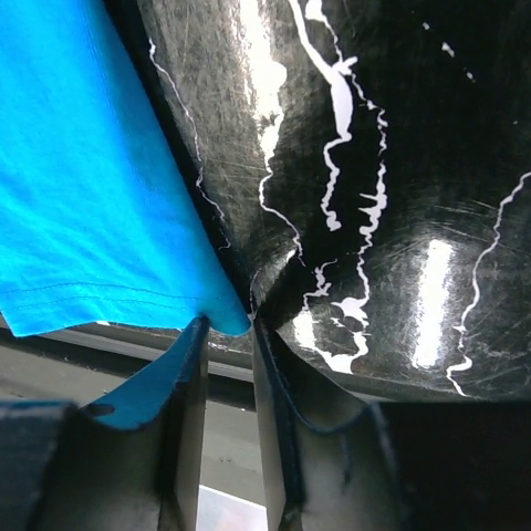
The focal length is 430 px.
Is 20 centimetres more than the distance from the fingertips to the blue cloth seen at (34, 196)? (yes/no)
Yes.
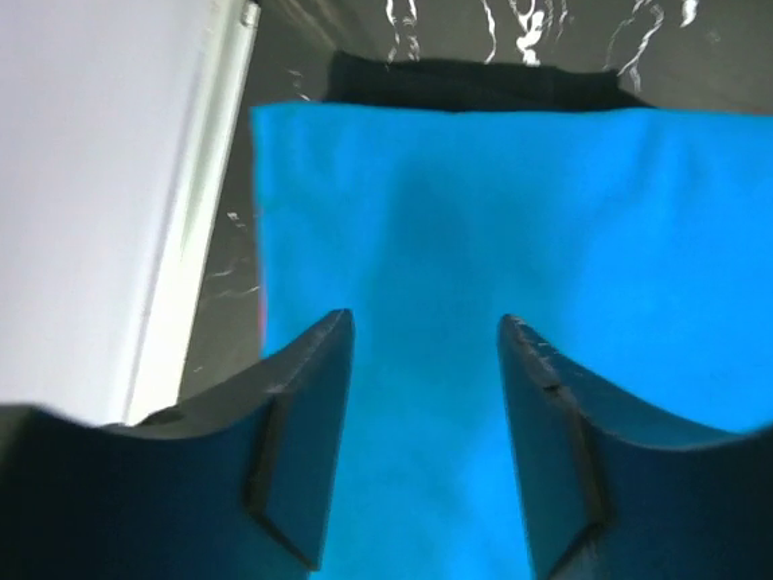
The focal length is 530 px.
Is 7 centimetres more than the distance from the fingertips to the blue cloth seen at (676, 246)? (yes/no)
No.
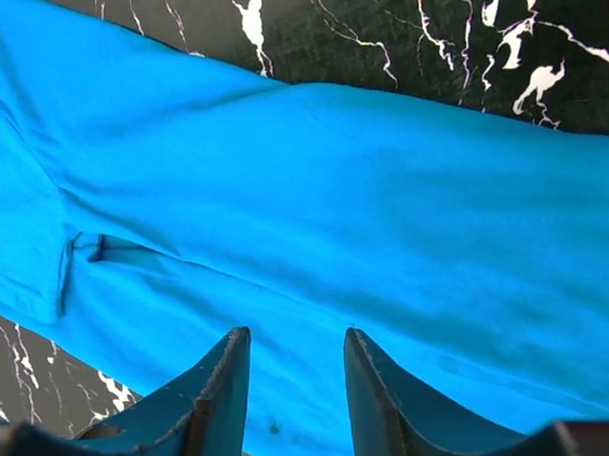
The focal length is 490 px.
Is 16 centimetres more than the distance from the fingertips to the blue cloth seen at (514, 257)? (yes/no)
Yes.
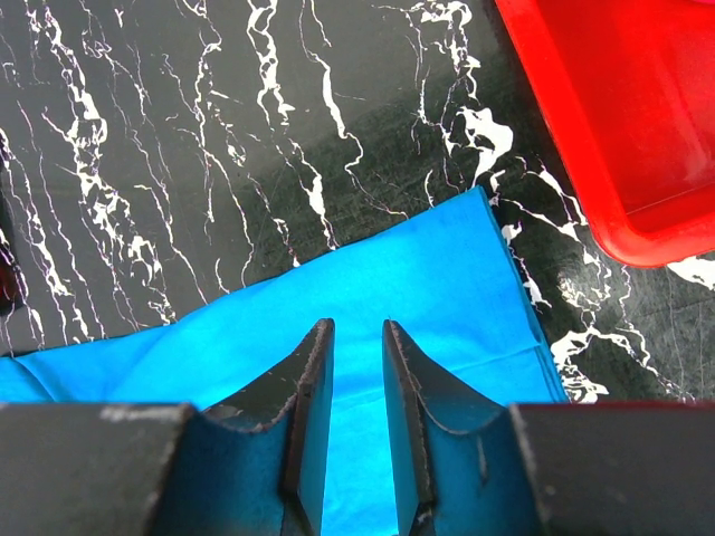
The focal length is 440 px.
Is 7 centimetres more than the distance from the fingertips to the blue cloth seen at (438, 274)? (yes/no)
No.
